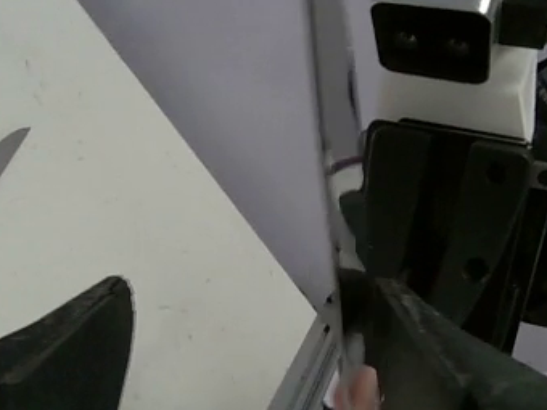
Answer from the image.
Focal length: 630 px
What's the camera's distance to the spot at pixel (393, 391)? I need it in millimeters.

112

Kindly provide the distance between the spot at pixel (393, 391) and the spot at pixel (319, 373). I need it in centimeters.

61.0

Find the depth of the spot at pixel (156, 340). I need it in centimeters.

54.1

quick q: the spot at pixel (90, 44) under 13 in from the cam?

No

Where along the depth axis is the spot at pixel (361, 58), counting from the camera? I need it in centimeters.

74.6

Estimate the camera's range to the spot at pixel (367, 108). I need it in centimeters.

76.3

